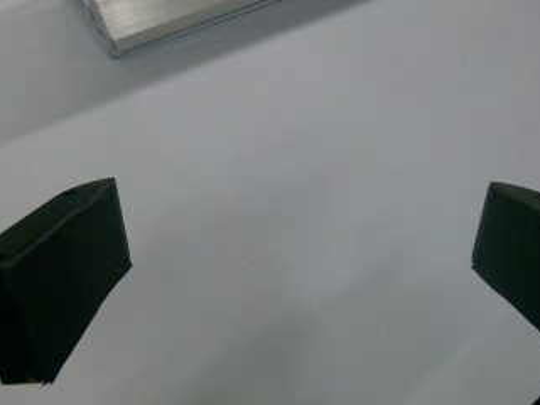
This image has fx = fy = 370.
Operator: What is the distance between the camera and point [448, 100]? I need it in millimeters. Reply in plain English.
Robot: Along the camera's viewing axis, point [448, 100] is 223 millimeters out.
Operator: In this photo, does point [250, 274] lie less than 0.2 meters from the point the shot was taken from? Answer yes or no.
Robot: yes
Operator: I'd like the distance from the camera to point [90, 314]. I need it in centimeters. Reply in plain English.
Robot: Point [90, 314] sits 7.8 centimeters from the camera.
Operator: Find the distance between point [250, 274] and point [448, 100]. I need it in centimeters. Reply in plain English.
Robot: The real-world distance between point [250, 274] and point [448, 100] is approximately 16.5 centimeters.
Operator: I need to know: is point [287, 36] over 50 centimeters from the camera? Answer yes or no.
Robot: no
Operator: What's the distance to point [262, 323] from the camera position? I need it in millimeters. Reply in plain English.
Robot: Along the camera's viewing axis, point [262, 323] is 144 millimeters out.
